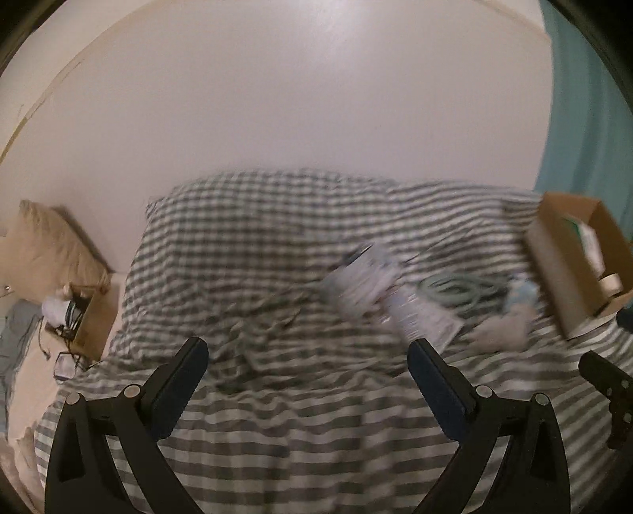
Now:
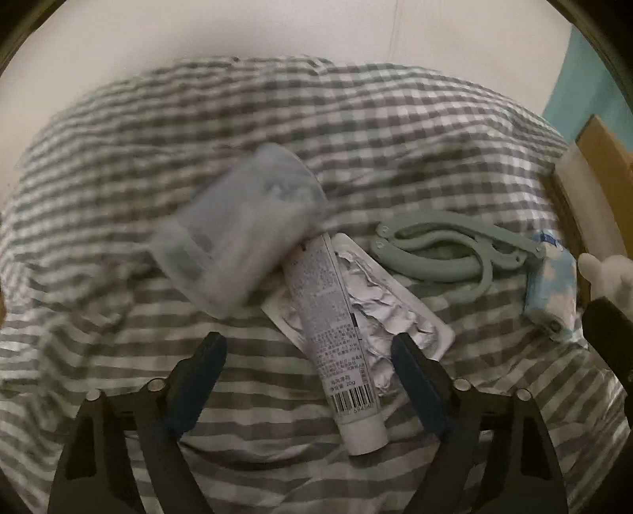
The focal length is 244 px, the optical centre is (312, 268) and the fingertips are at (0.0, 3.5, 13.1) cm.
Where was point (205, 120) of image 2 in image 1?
[330, 218]
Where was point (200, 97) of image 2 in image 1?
[325, 203]
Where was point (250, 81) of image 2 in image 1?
[353, 197]
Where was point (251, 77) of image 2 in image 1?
[353, 194]
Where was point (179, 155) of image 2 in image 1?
[319, 237]
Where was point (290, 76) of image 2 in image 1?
[373, 196]
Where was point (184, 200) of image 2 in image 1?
[325, 264]
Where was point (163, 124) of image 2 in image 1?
[303, 216]
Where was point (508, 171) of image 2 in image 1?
[493, 244]
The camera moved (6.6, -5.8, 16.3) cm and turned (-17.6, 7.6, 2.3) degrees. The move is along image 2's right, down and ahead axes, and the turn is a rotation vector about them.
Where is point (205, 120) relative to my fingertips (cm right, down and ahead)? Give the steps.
Same point in image 1: (330, 218)
Lens distortion: too large to triangulate
Depth by eye ≈ 16.4 cm
Right of the camera ≈ -9.0 cm
Down from the camera ≈ -12.6 cm
From the fingertips = (right, down, depth) - fingertips = (-9.0, -12.6, 16.4) - (0.0, 3.5, 13.1) = (-9.0, -16.1, 3.3) cm
Would closing now pinch that exact spot? no
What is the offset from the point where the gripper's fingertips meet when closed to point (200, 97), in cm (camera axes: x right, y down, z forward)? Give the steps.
Same point in image 1: (325, 203)
Lens distortion: too large to triangulate
Depth by eye ≈ 16.0 cm
Right of the camera ≈ -9.9 cm
Down from the camera ≈ -15.2 cm
From the fingertips = (right, down, depth) - fingertips = (-9.9, -15.2, 16.0) - (0.0, 3.5, 13.1) = (-9.9, -18.7, 2.9) cm
Would closing now pinch that exact spot? no
